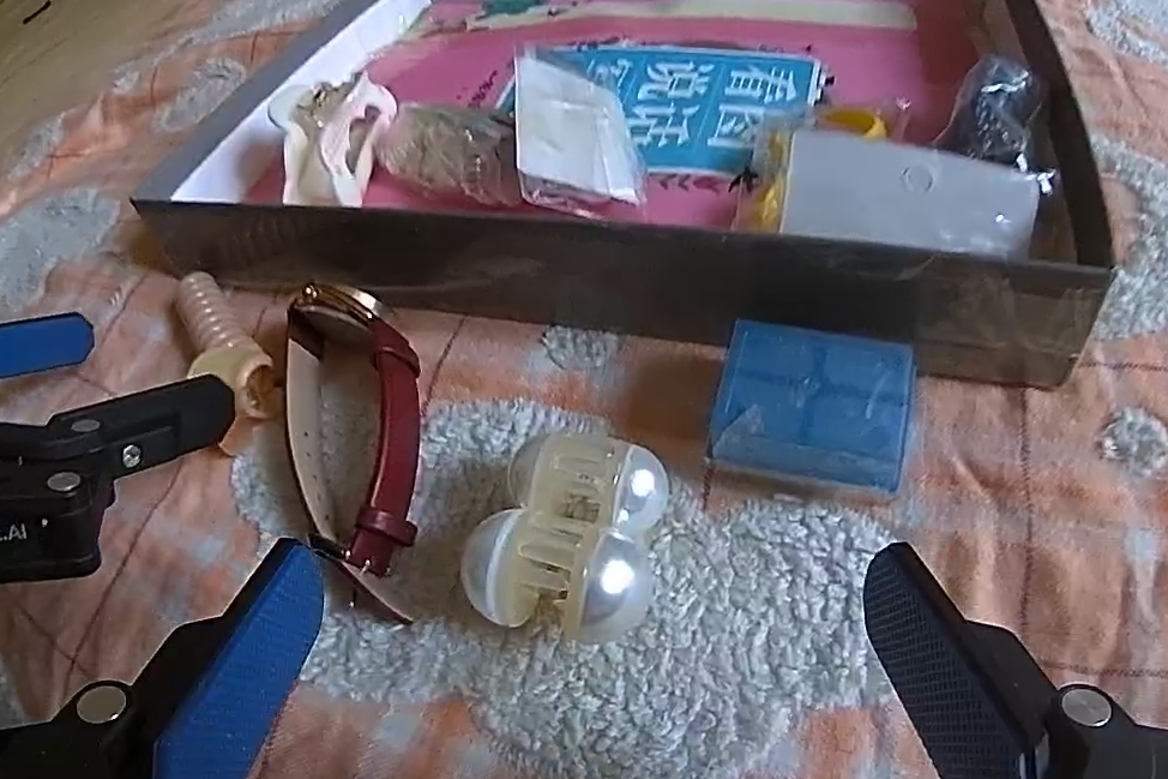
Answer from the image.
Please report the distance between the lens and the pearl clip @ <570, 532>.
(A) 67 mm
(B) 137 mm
(B) 137 mm

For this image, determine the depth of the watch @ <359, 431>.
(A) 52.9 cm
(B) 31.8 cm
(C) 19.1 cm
(C) 19.1 cm

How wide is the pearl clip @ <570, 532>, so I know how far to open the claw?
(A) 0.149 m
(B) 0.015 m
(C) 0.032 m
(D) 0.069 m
(C) 0.032 m

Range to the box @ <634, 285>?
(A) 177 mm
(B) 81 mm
(A) 177 mm

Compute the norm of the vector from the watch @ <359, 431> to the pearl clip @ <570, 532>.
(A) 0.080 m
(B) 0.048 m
(A) 0.080 m

